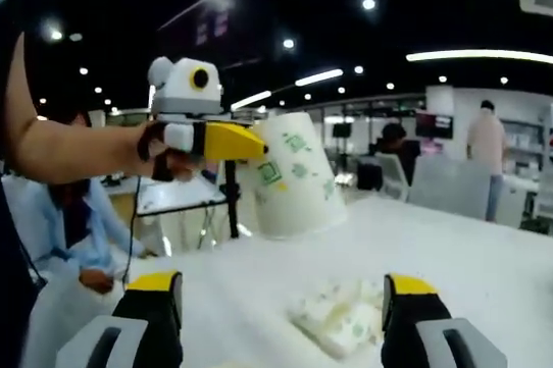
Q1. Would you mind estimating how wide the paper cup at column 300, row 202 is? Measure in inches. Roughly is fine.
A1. about 2 inches

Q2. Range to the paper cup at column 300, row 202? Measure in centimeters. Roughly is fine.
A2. about 14 centimeters

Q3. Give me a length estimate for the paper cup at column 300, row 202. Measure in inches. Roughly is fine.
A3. about 3 inches

